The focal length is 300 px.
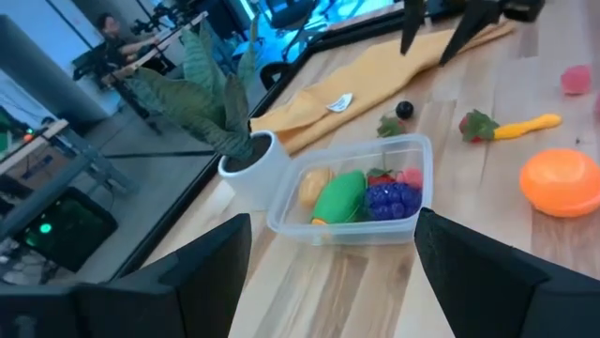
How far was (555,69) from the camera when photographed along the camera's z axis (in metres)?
0.38

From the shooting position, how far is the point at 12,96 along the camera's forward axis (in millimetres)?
4125

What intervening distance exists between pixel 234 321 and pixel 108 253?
251.4cm

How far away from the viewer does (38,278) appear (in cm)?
243.1

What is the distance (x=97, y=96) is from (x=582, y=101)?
5.53 m

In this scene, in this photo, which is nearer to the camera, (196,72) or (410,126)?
(196,72)

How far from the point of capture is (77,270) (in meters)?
2.35

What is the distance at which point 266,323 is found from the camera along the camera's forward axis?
1.013 feet

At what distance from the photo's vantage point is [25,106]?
421.2 centimetres

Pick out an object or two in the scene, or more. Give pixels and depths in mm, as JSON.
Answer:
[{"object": "plant", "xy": [211, 104], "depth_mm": 346}]

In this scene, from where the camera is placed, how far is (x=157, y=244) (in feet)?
1.65

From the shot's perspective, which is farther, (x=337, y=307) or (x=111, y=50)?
(x=111, y=50)

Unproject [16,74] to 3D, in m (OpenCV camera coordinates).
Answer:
(-3.974, -1.356, 4.174)

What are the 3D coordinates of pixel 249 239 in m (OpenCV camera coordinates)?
(-0.018, 0.023, 0.105)

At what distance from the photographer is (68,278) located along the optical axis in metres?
2.33

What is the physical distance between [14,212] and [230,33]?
2.95m

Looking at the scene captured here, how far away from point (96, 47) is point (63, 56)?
1.11 meters

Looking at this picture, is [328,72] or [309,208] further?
[328,72]
